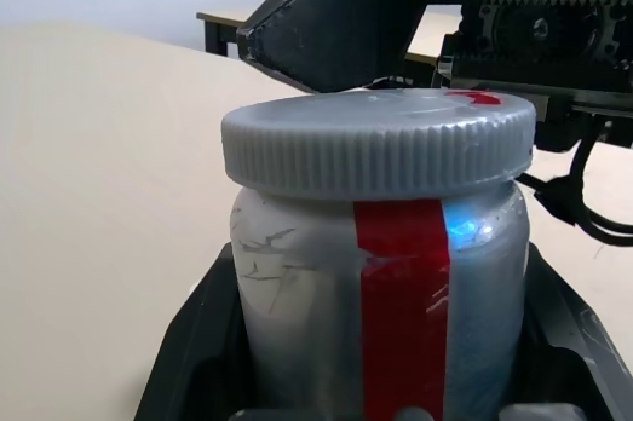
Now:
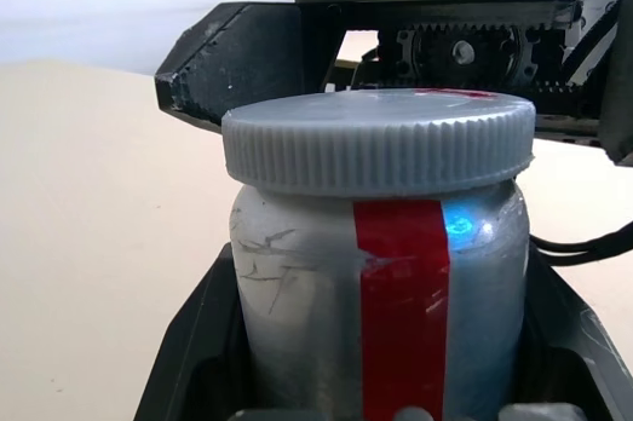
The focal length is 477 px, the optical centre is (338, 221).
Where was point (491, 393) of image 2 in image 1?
on the gripper
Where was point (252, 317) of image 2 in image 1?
on the gripper
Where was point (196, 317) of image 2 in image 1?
on the gripper
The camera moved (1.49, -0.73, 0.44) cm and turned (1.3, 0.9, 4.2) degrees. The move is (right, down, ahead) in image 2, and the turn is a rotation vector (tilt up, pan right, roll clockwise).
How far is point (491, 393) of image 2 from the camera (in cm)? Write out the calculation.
In image 1: it moves with the camera, so can't triangulate
Depth ≈ 8.3 cm
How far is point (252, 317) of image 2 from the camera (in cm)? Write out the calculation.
In image 1: it moves with the camera, so can't triangulate
Depth ≈ 8.4 cm
